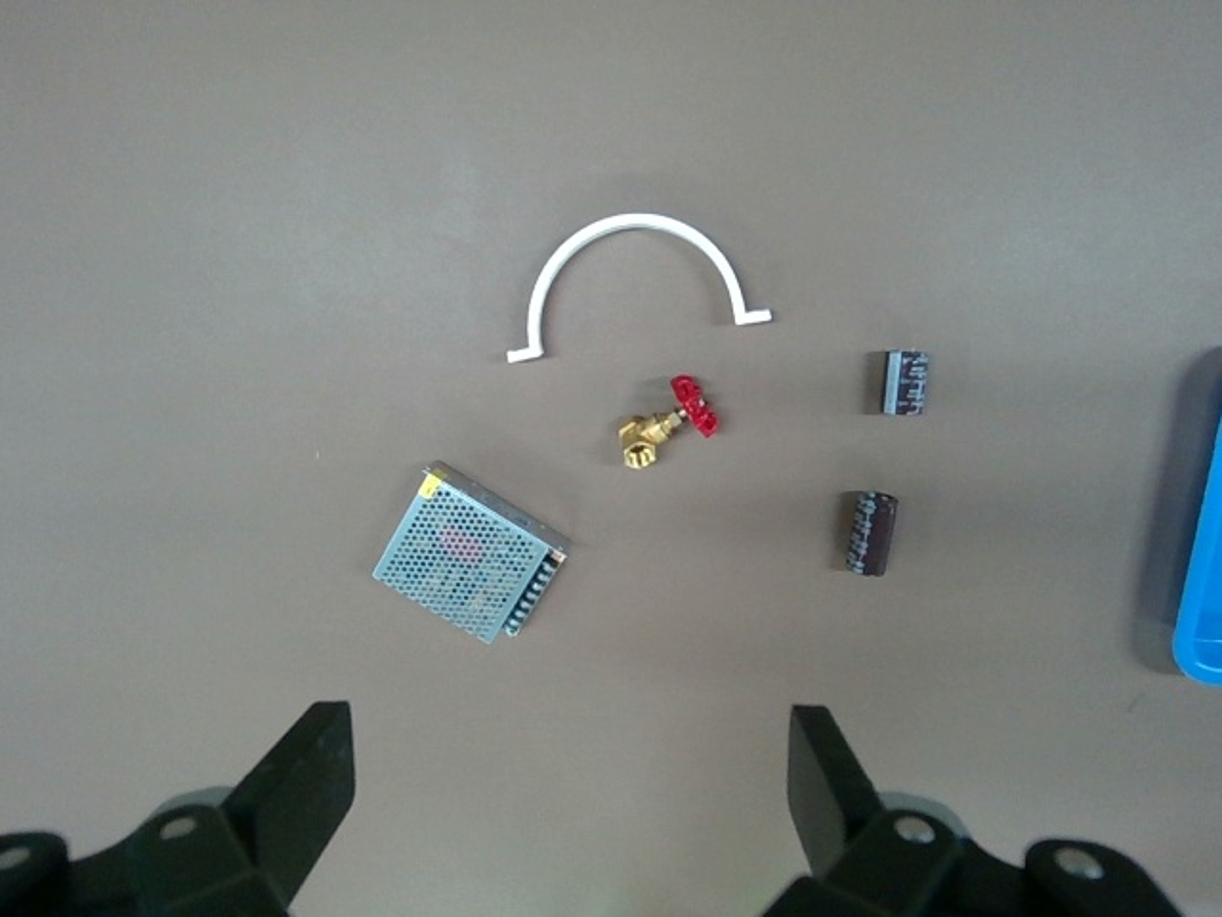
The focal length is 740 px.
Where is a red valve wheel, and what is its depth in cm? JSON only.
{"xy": [697, 409], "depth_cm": 53.8}
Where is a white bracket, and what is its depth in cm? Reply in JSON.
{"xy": [631, 220], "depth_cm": 53.7}
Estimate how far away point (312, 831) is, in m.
0.13
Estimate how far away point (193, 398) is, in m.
0.60
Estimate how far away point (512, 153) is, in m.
0.55
